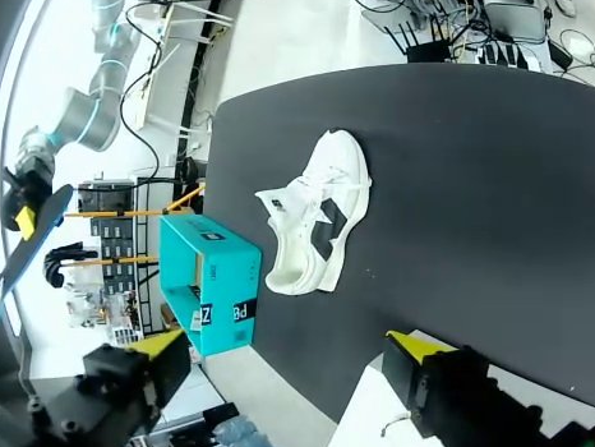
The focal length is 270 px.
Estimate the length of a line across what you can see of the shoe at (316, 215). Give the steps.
Real span ~ 23.0 cm
Edges: (310, 159), (325, 290)
Span in the image = sqrt((325 - 310)**2 + (290 - 159)**2) = 132 px
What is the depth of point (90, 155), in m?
2.361
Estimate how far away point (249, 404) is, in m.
2.365
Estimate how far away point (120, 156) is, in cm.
261.1
